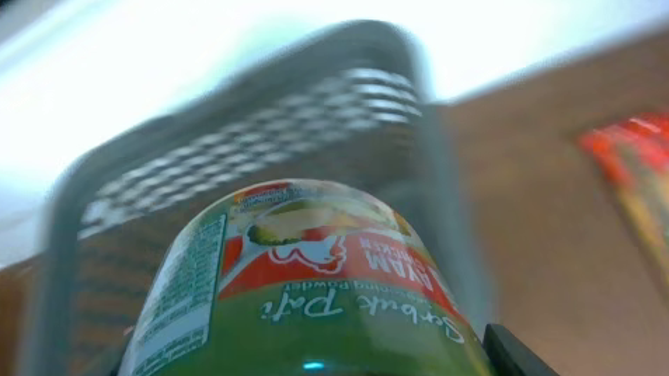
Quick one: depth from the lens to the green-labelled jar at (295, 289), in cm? 6.6 centimeters.
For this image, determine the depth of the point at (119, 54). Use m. Estimated at 0.501 meters.
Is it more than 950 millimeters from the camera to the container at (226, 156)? No.
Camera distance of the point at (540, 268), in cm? The point at (540, 268) sits about 51.1 centimeters away.
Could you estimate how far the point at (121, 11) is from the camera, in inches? I'd estimate 17.8 inches.
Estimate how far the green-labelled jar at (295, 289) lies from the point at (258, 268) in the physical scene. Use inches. Around 0.3 inches.
